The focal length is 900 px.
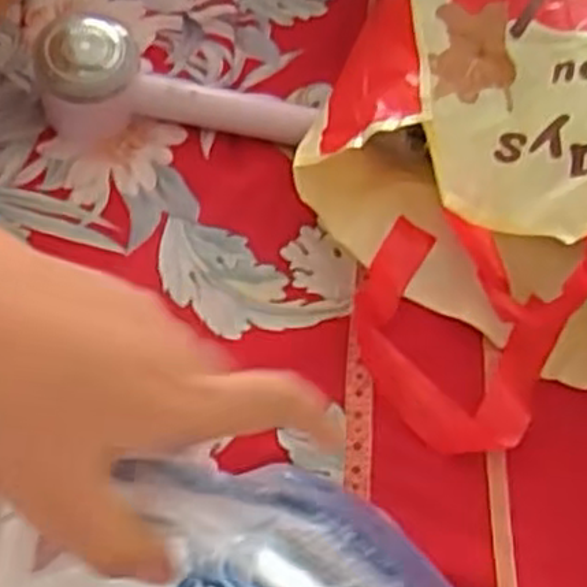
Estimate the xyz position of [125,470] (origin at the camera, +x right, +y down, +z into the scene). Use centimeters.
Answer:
(-5.8, 6.0, 31.7)

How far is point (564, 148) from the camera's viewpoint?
61.1 cm

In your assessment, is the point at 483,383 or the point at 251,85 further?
the point at 251,85

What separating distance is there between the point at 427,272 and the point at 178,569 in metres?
0.363

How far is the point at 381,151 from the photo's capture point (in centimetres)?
69.2

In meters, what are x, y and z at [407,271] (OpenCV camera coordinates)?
(0.080, -0.016, 0.641)

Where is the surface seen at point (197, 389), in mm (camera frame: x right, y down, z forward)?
(-33, 33, 316)

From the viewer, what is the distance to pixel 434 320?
629mm

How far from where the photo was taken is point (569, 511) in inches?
23.54

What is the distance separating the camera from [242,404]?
0.324 m

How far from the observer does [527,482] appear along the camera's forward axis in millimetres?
597

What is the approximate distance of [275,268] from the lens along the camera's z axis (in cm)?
64.5

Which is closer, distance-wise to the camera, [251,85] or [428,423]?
[428,423]

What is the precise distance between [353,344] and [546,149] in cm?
18.7

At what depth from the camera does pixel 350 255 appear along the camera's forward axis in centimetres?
63.5

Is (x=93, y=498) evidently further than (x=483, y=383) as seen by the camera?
No

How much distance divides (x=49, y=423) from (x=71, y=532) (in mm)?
39

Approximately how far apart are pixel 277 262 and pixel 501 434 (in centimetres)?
19.2

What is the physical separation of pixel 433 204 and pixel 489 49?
12.5cm

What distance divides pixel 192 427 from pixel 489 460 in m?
0.321

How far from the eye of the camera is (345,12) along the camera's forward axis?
75.8cm

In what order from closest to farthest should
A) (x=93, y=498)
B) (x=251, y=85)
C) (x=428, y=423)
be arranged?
(x=93, y=498) < (x=428, y=423) < (x=251, y=85)

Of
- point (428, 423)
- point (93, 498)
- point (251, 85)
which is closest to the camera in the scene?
point (93, 498)
